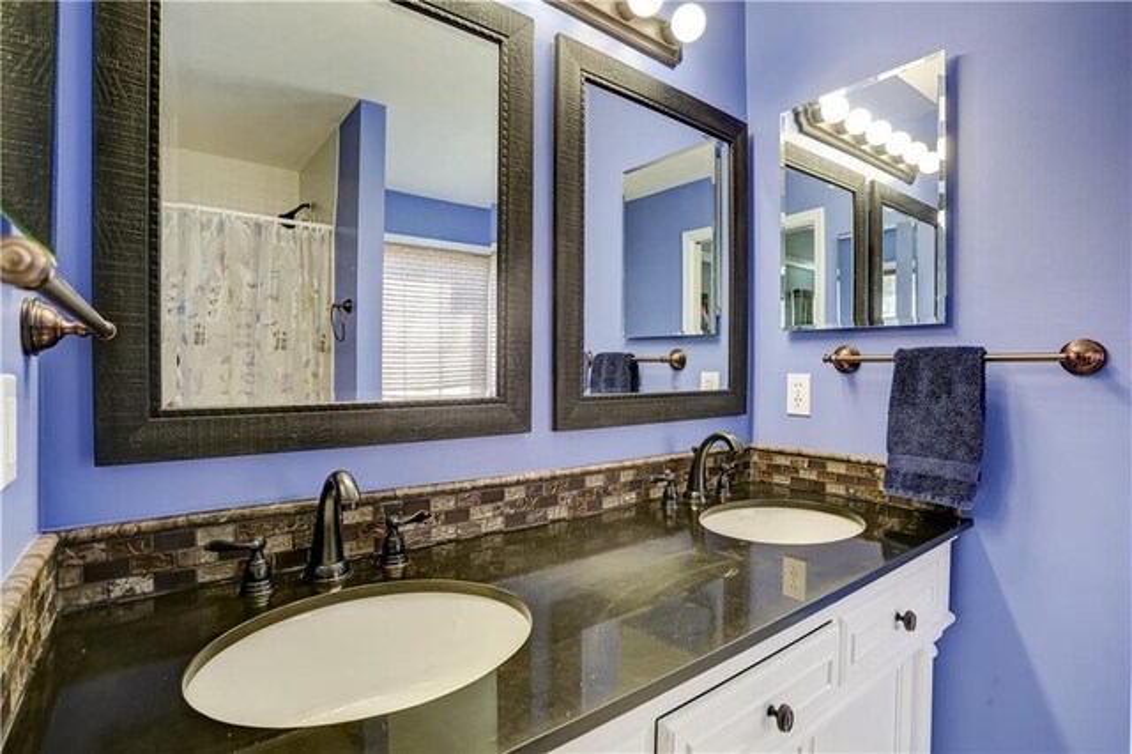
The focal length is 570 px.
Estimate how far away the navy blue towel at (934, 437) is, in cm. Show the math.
Endpoints: (940, 346), (933, 503)
Actual size ≈ 37.1 cm
Size in pixels = sqrt((940 - 933)^2 + (503 - 346)^2) = 157 px
Depth = focal length * actual size / size in pixels = 570 * 37.1 / 157 = 134.7 cm
